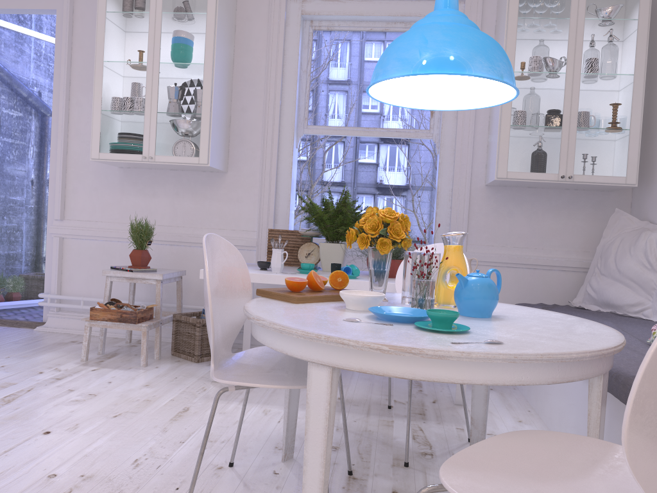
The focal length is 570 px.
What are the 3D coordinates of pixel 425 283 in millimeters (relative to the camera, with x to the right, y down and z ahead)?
(306, 116, 1791)

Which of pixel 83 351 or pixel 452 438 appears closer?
pixel 452 438

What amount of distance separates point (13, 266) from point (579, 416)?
15.2 feet

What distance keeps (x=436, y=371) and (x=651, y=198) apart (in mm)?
2826

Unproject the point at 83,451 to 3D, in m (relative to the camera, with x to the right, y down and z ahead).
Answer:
(-0.91, 0.76, 2.11)

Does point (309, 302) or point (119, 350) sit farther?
point (119, 350)

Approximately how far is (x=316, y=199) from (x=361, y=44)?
3417 millimetres

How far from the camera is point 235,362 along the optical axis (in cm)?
184

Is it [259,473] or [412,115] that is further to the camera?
[412,115]

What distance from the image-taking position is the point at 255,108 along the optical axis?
402 centimetres

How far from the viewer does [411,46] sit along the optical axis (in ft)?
6.43

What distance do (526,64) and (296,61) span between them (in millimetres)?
1554

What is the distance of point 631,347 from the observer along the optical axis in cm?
224

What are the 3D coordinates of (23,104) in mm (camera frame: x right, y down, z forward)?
(-2643, -1231, 4929)

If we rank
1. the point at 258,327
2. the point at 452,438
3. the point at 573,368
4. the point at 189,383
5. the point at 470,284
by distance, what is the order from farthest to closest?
the point at 189,383 → the point at 452,438 → the point at 470,284 → the point at 258,327 → the point at 573,368

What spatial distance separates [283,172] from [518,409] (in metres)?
2.18

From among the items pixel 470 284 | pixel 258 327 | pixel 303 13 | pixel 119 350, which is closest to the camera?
pixel 258 327

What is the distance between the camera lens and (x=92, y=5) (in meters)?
4.15

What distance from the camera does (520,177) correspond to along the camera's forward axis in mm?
3434

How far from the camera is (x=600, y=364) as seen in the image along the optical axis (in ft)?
4.67

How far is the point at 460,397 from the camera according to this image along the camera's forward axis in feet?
9.64

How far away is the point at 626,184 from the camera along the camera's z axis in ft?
11.1

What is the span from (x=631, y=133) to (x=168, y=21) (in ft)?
9.67
